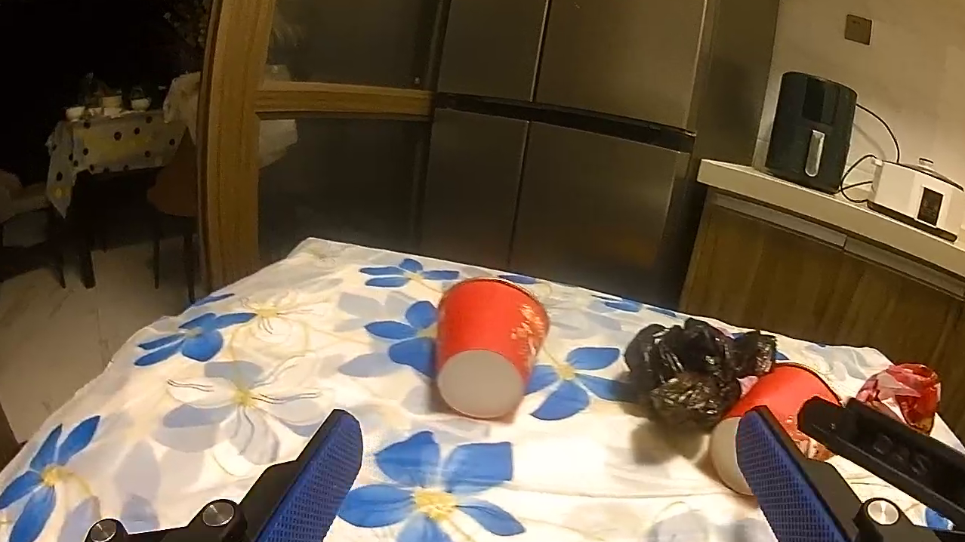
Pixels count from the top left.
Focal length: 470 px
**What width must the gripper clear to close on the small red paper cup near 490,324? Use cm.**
6.2cm

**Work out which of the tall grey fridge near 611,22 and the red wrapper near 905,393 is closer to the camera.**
the red wrapper

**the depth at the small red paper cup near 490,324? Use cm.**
27.7cm

